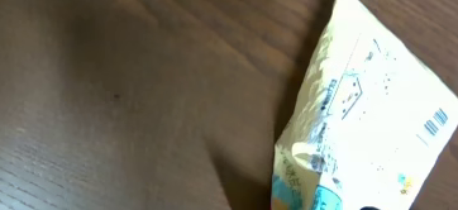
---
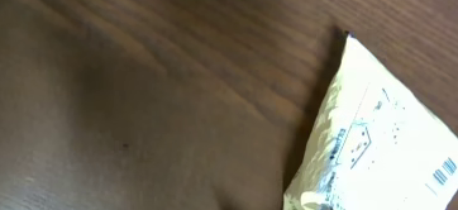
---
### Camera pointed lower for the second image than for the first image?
no

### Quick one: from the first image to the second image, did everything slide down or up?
down

